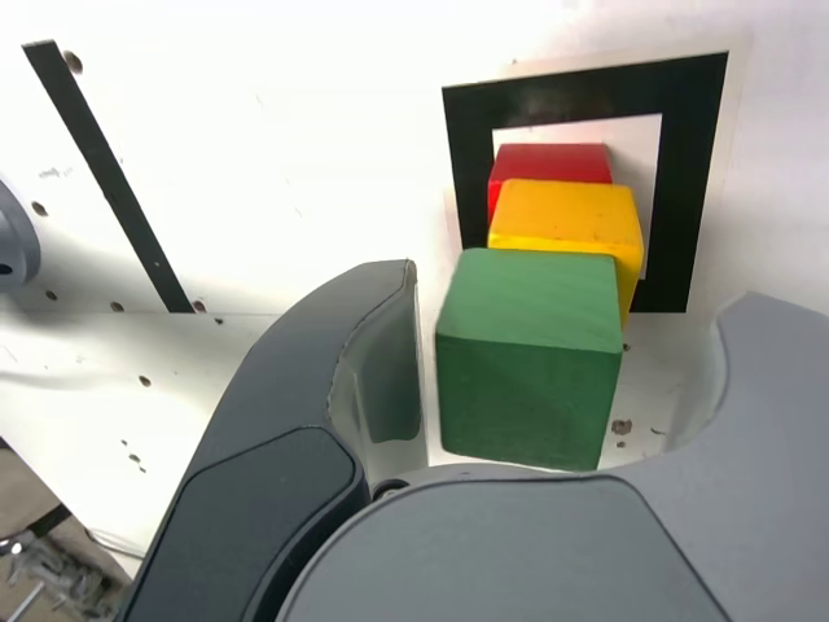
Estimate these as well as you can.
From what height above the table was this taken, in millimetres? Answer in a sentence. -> The camera is at 203 millimeters.
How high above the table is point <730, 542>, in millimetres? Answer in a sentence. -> Its height is 168 millimeters.
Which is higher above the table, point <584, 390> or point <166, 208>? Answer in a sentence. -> It's point <584, 390>.
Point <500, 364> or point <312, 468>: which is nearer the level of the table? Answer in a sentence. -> Point <500, 364> is lower.
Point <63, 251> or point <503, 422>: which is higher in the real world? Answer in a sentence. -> It's point <503, 422>.
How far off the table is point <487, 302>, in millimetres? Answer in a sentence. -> Its height is 108 millimeters.
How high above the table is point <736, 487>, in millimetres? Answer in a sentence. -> It's 161 millimeters up.
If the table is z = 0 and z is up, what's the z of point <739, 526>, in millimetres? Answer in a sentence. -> Its height is 166 millimeters.
